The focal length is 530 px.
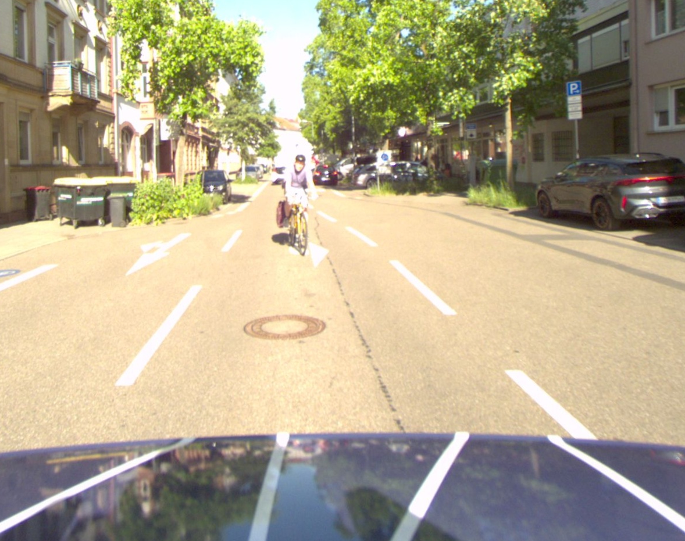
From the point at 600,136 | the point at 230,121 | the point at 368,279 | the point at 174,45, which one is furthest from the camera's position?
the point at 230,121

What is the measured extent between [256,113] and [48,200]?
26.0 meters

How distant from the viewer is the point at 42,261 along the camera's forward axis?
983 cm

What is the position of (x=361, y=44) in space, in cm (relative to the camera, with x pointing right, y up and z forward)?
(126, 1576, 3521)

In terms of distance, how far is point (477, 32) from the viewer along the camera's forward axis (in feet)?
56.4

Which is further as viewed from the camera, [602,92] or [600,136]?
[600,136]

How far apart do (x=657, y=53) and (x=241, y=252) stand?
1396cm

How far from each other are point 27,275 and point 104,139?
15.9 meters

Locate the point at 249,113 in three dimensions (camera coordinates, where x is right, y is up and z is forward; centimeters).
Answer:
(-706, 1168, 3778)

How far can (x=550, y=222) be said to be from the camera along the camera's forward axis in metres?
14.5

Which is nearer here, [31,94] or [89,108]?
[31,94]

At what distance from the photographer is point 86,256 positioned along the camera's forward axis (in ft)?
33.7

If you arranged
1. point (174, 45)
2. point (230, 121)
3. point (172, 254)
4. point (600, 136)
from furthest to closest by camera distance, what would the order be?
point (230, 121) > point (600, 136) > point (174, 45) > point (172, 254)

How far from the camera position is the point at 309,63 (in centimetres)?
6230

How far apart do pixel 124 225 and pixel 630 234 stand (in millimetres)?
12260

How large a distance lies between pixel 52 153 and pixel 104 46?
7475mm

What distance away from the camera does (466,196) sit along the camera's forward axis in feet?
73.9

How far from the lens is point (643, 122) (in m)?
17.0

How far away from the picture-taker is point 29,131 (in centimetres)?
1555

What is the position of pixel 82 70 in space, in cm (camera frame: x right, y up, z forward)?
(-905, 685, 1656)

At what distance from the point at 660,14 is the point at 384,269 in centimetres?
1422

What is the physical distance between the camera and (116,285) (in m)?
7.60
